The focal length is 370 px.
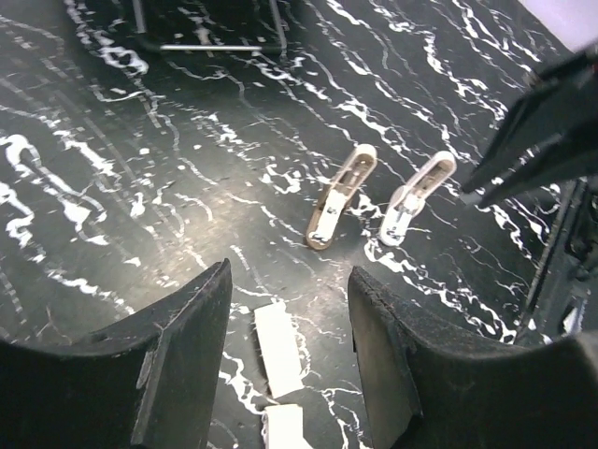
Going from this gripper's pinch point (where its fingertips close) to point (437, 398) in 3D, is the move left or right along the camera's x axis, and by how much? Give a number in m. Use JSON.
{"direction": "right", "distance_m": 0.025}

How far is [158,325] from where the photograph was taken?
8.3 centimetres

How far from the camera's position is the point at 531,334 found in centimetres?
43.6

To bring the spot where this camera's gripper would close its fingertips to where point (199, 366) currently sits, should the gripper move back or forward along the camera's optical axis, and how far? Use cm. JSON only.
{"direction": "back", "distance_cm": 4.7}

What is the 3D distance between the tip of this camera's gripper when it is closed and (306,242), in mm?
220

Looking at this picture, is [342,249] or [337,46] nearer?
[342,249]

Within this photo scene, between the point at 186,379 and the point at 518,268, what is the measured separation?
18.76 inches

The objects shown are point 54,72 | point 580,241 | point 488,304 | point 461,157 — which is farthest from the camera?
point 580,241

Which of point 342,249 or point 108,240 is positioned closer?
point 108,240

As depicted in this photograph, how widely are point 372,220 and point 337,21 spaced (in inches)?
10.12

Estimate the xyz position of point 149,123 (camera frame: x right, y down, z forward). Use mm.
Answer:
(-135, -98, 346)

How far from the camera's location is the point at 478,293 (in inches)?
16.70

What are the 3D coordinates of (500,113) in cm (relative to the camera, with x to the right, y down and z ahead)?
(29.4, -16.0, 51.2)

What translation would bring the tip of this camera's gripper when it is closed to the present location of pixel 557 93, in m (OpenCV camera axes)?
(0.151, -0.094, 0.055)

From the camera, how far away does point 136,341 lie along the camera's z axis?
0.231 feet

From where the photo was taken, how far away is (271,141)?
38.3cm

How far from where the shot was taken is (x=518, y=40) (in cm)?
56.7

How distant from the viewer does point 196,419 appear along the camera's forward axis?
0.100 meters

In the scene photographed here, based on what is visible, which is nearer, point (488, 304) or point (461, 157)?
point (488, 304)

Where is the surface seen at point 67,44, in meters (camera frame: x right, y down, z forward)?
(-0.210, -0.170, 0.339)

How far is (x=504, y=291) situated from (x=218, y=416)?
0.353m

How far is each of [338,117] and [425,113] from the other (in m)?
0.127

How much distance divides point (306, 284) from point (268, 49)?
10.37 inches

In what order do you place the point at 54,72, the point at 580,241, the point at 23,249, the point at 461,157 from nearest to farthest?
1. the point at 23,249
2. the point at 54,72
3. the point at 461,157
4. the point at 580,241

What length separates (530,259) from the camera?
0.464 m

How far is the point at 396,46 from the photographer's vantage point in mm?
477

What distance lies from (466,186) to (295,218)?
0.523ft
